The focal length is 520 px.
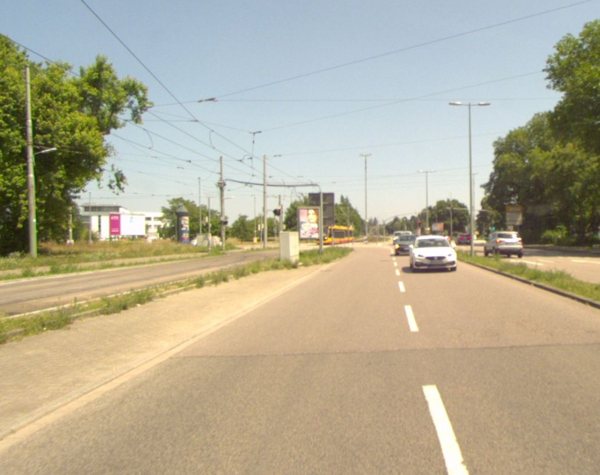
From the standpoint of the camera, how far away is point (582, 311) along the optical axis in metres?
9.61

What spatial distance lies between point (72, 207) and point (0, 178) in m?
3.71

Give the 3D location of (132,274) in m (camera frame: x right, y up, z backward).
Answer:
(-6.67, -1.54, -23.98)

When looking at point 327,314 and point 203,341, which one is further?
point 327,314

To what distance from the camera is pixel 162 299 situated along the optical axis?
13.5m

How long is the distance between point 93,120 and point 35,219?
7991 mm

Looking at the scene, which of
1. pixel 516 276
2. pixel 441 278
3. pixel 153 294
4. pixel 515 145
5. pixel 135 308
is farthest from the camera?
pixel 515 145

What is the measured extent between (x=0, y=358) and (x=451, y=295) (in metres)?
9.65

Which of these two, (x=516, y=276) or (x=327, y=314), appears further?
(x=516, y=276)

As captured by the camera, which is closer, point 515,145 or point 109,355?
point 109,355

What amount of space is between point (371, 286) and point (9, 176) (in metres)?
25.2

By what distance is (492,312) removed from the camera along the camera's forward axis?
10.3 m

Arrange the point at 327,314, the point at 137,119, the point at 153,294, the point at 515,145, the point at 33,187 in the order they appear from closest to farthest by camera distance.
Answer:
the point at 327,314
the point at 153,294
the point at 33,187
the point at 137,119
the point at 515,145

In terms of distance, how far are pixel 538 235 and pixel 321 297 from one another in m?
57.2

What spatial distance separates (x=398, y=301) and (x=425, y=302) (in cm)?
71

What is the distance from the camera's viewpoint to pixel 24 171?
33.9 m

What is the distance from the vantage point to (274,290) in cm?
1670

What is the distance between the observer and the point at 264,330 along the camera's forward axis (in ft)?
32.1

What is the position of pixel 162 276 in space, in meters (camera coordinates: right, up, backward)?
(-4.97, -1.54, -21.83)

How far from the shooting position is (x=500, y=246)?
28883 millimetres

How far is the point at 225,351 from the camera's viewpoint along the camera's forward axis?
795 cm

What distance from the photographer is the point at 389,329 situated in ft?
30.0

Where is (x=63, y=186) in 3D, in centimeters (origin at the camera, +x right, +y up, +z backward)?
(-1298, 295, -3345)
